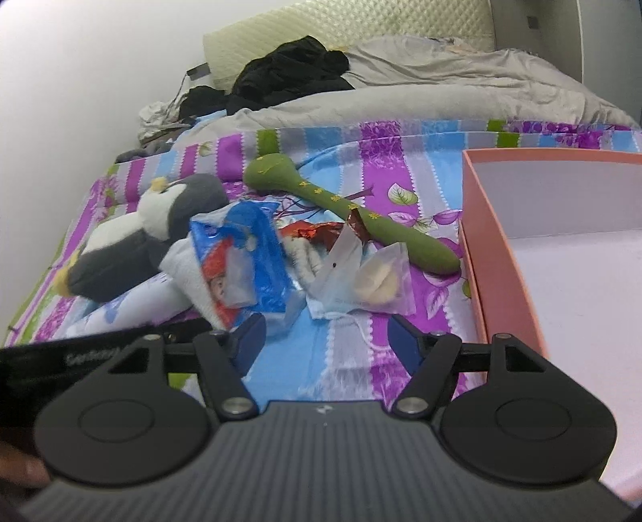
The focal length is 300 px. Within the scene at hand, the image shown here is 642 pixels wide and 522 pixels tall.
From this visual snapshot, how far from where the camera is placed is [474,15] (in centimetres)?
119.7

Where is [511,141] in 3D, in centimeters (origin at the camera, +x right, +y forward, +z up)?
(34.3, 44.4, 20.0)

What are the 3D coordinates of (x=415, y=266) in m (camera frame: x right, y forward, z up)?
(0.100, 0.320, -0.018)

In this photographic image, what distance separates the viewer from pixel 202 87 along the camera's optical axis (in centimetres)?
156.6

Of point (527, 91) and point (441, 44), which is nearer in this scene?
point (527, 91)

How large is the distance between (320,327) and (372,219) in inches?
5.97

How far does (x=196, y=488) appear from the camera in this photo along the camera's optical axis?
3.5 centimetres

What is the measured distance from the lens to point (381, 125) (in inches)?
20.85

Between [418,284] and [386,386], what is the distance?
0.408 feet

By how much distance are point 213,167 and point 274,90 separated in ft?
1.463

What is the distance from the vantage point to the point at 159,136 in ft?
4.916

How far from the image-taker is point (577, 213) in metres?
0.262

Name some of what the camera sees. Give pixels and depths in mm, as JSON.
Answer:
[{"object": "orange box", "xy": [502, 281], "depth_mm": 163}, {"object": "green toy", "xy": [409, 242], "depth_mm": 323}, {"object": "striped bedspread", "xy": [344, 382], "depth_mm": 226}, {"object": "blue packet", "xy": [248, 260], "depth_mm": 302}, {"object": "penguin plush", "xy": [141, 241], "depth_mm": 379}]

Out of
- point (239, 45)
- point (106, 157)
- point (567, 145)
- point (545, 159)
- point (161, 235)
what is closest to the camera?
point (545, 159)

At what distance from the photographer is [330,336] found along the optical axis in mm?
275

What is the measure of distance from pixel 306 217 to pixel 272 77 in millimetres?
693

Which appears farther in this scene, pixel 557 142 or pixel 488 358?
pixel 557 142

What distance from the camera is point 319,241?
1.143 feet
